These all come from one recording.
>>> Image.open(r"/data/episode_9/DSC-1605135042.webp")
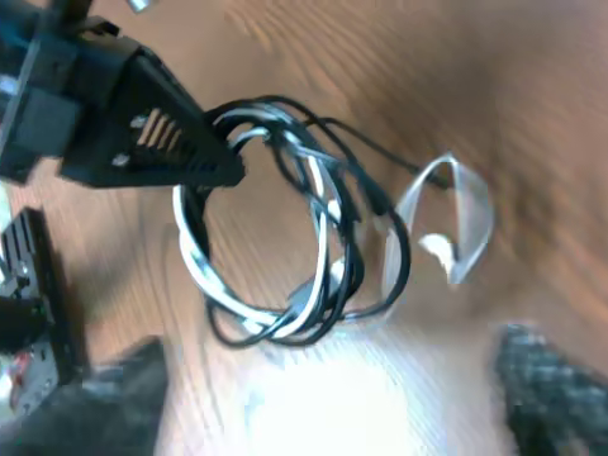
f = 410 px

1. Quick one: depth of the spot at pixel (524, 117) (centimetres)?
29.3
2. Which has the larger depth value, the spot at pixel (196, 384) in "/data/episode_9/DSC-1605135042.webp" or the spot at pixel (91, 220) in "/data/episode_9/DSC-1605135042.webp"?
spot at pixel (91, 220) in "/data/episode_9/DSC-1605135042.webp"
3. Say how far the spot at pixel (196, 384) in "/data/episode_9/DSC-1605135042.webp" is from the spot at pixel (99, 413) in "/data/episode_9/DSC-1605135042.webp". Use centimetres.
31.9
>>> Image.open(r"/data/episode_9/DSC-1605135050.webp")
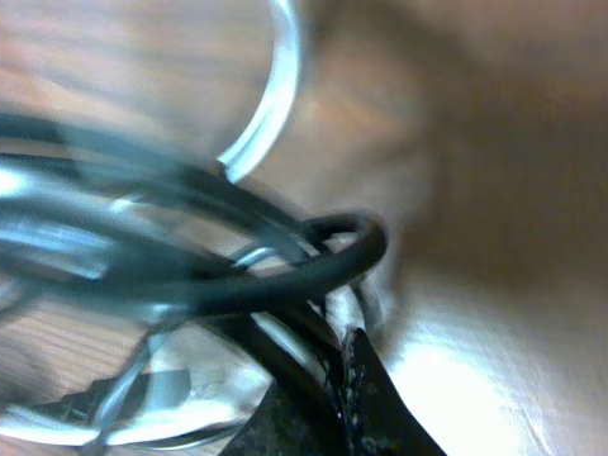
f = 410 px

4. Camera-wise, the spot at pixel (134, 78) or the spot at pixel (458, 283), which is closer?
spot at pixel (458, 283)
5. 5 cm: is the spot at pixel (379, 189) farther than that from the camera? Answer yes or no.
Yes.
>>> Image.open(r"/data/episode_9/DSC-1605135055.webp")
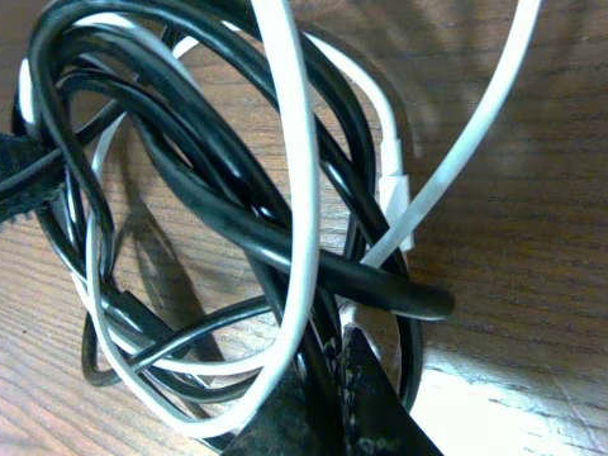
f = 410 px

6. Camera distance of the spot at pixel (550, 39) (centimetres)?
7.8
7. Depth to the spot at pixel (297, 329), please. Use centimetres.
7.2
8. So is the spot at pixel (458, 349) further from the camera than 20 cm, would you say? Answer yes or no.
No.
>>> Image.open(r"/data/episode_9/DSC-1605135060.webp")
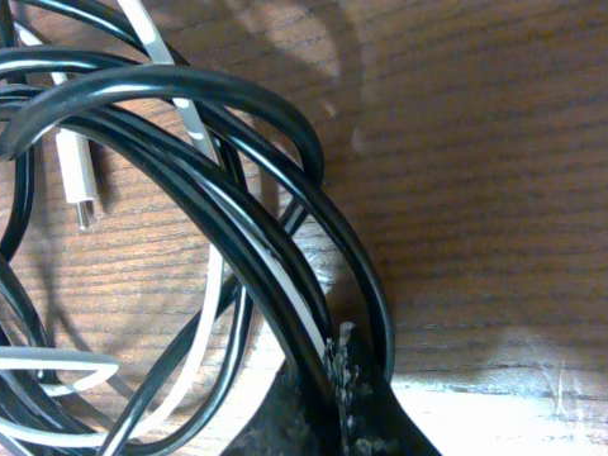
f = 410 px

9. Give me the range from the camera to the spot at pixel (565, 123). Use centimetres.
7.1
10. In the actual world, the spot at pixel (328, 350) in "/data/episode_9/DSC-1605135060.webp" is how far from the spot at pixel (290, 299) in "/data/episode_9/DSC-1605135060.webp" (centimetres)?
1.4
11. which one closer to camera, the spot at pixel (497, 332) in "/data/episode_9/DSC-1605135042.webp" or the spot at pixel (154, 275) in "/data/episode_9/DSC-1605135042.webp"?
spot at pixel (497, 332) in "/data/episode_9/DSC-1605135042.webp"
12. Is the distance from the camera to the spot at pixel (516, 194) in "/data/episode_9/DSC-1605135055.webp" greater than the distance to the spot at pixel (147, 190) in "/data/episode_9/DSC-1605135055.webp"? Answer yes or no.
No.
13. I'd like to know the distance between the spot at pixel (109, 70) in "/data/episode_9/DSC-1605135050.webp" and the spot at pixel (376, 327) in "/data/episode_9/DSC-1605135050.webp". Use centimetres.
13.6
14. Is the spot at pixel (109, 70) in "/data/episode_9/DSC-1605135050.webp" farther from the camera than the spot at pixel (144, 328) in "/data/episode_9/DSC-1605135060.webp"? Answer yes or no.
Yes.
